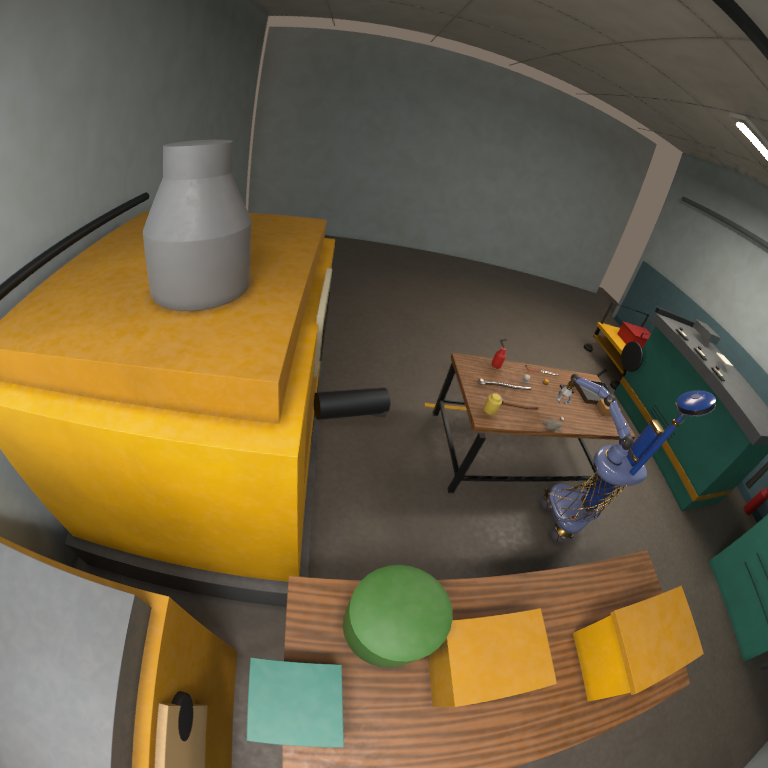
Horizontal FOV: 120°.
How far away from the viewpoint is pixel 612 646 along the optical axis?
39.32 inches

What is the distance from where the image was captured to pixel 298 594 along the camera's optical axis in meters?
1.26

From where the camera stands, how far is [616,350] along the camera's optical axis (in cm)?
513.8

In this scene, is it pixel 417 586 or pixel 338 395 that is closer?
pixel 417 586

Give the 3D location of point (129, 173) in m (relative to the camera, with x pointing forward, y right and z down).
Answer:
(2.019, -1.971, -1.630)

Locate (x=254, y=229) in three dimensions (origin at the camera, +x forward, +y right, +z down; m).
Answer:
(1.970, -0.777, -0.927)

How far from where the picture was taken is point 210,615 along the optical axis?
184.1 centimetres

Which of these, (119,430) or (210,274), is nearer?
(119,430)

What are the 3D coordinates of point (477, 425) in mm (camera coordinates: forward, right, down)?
(2528, 663, 294)

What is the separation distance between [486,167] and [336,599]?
7584 mm

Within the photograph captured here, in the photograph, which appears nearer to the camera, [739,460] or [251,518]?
[251,518]

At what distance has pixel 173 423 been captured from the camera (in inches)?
41.33

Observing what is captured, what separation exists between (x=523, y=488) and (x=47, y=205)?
4216mm

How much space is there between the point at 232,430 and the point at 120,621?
0.69m

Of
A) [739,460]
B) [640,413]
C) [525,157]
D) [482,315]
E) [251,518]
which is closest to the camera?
[251,518]

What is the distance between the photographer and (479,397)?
2.77 metres

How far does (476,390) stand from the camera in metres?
2.83

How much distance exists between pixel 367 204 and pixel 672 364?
20.018 feet

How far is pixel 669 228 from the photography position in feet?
17.62

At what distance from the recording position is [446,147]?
6027 millimetres

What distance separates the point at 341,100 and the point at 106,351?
673.6 centimetres

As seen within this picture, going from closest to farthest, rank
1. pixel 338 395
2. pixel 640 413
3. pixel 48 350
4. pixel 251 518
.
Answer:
pixel 48 350 < pixel 251 518 < pixel 338 395 < pixel 640 413

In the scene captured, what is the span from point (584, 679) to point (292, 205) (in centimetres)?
795.4
